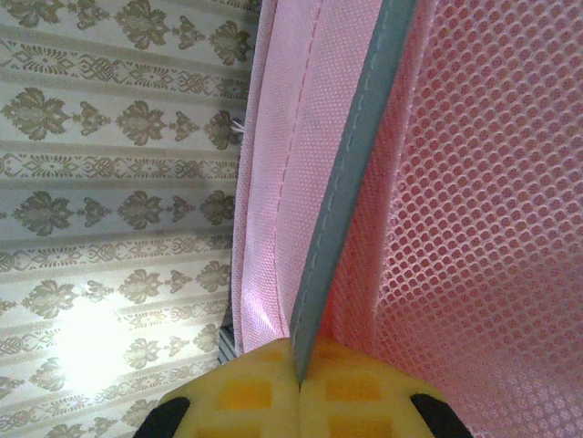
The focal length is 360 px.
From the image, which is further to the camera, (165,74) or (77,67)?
(165,74)

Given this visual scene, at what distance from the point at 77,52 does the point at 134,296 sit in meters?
0.393

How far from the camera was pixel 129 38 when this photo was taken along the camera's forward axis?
0.509 m

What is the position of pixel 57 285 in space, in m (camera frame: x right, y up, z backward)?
(-0.374, -0.105, -0.557)

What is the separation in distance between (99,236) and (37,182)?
11.8cm

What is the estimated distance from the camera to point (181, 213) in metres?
0.631

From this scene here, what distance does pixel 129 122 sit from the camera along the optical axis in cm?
54.3

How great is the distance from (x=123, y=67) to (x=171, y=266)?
338 mm

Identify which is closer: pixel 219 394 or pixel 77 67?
pixel 219 394

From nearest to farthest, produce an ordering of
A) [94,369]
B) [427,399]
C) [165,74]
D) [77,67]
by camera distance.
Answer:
[427,399]
[77,67]
[165,74]
[94,369]

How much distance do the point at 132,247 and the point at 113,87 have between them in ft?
0.842

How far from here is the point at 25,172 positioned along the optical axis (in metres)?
0.490

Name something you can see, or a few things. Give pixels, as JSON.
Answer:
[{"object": "grey trim strip", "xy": [351, 183]}]

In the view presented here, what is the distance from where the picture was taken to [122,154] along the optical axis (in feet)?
1.806

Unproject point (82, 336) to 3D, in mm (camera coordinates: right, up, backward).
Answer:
(-361, -200, -600)

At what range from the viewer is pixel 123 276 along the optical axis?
608 mm

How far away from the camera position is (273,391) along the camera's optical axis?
6.6 centimetres

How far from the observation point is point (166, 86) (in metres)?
0.554
